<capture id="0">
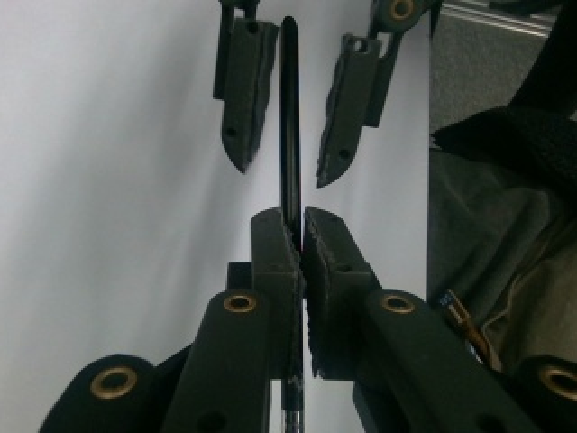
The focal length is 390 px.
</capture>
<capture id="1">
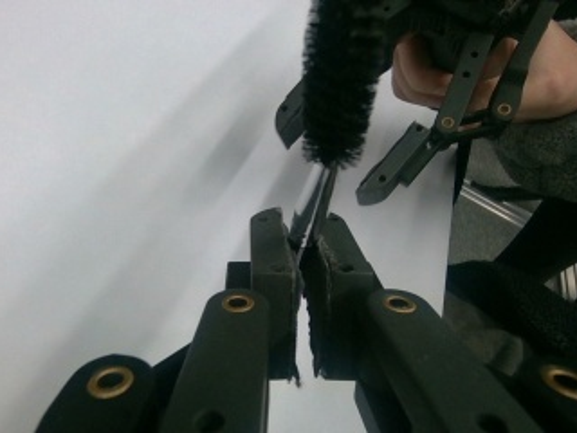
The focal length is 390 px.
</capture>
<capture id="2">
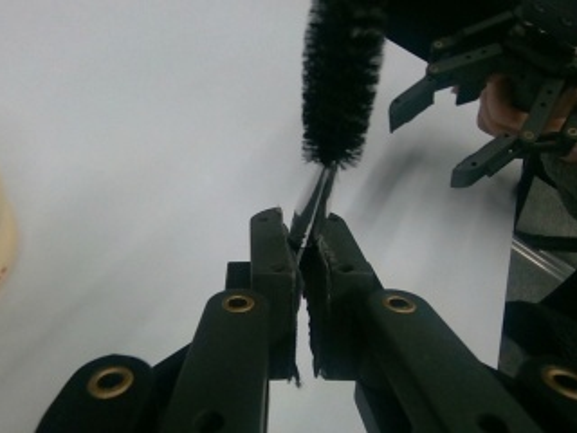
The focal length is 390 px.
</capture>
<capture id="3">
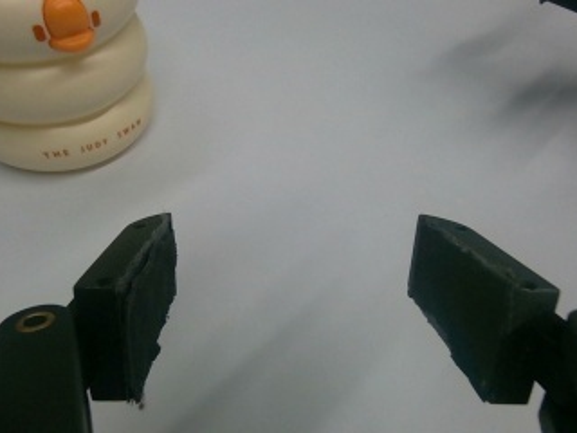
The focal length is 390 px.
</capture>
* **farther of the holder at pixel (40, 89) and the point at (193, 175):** the point at (193, 175)
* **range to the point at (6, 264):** 6.7 inches
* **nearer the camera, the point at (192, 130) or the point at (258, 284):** the point at (258, 284)
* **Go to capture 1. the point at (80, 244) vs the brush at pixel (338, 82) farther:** the point at (80, 244)
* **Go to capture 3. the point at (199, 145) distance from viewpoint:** 9.3 inches
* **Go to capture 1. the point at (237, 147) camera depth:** 11.0 inches
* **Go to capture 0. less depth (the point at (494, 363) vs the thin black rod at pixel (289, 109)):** the thin black rod at pixel (289, 109)
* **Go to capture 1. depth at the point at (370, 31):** 2.7 inches
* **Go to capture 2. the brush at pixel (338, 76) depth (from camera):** 3.0 inches
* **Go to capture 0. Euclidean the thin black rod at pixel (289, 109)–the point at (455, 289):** 9.2 inches
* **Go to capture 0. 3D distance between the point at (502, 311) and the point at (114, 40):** 11.8 inches
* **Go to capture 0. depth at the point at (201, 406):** 1.9 inches
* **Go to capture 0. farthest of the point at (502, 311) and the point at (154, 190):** the point at (502, 311)
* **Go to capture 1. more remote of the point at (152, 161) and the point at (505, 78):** the point at (152, 161)
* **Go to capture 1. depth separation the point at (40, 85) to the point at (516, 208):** 42.3 inches
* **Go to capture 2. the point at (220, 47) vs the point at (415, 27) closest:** the point at (220, 47)
